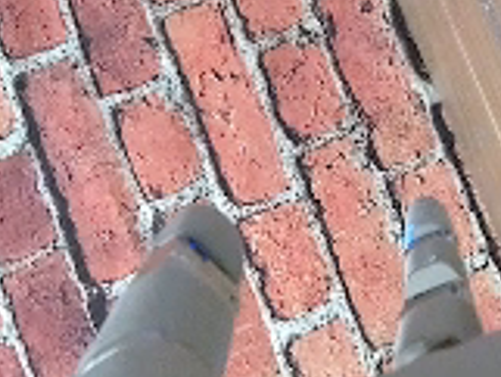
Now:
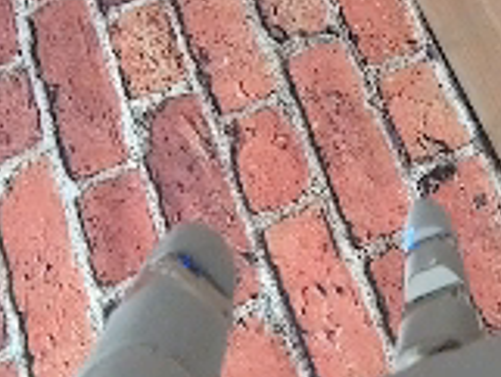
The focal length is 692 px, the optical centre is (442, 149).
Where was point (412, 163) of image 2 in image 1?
out of view
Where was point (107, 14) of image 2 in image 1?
out of view
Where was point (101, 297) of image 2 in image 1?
[11, 70]
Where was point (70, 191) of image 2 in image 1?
out of view
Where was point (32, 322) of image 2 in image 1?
out of view
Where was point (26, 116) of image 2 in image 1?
out of view
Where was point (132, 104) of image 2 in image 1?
out of view
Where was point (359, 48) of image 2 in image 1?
out of view
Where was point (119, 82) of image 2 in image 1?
out of view
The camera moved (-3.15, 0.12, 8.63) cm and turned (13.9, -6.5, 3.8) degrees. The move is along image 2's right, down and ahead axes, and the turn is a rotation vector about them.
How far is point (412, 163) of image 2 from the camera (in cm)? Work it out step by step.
In image 1: out of view, so can't triangulate
Depth: about 60.4 cm
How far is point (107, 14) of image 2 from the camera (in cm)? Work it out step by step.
In image 1: out of view, so can't triangulate
Depth: about 66.4 cm
